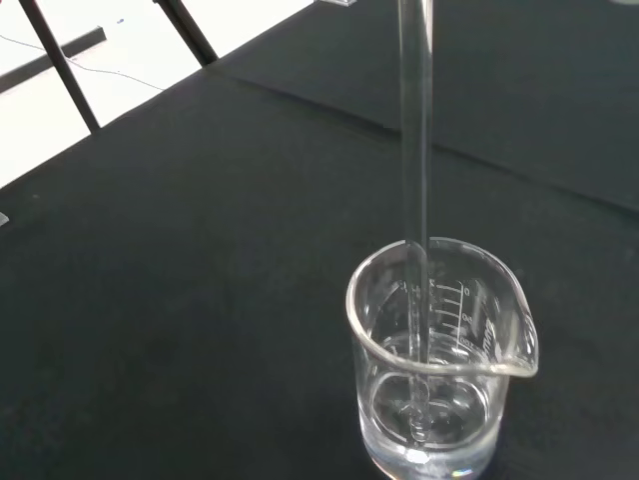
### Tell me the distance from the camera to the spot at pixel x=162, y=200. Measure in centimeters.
about 44.1 cm

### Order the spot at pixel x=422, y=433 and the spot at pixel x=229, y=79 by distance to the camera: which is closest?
the spot at pixel x=422, y=433

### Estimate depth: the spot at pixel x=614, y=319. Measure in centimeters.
about 33.5 cm

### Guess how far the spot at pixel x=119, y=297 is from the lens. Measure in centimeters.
about 37.6 cm

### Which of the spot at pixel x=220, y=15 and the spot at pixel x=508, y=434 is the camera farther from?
the spot at pixel x=220, y=15

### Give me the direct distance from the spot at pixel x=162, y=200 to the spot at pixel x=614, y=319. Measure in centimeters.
about 30.3 cm

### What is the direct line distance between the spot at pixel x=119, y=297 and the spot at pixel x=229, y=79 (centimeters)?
about 26.2 cm

